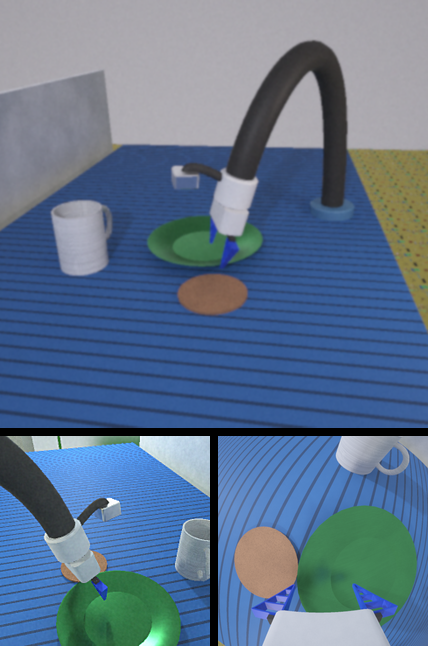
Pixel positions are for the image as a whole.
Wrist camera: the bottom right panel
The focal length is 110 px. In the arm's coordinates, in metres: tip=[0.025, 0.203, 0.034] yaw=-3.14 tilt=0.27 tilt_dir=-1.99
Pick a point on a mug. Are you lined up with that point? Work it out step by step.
Mug: at (369, 453)
Where the gripper would land: (323, 583)
Gap right in the image: about 0.060 m
Gap up in the image: about 0.176 m
Image right, in the arm's axes = (cos(yaw), sin(yaw)) = (cos(-3.14), sin(-3.14)) = (-1.000, -0.002)
Image up, in the arm's axes = (-sin(yaw), cos(yaw)) = (0.002, -1.000)
Move = gap right * image right + gap up * image up = 0.060 * (-1.000, -0.002) + 0.176 * (0.002, -1.000) = (-0.060, -0.176) m
Goal = tip + move = (0.025, 0.203) + (-0.060, -0.176) = (-0.035, 0.027) m
Distance to move = sqrt((-0.060)^2 + (-0.176)^2) = 0.186 m
Lined up (within 0.02 m)? 0.186 >= 0.02, so no
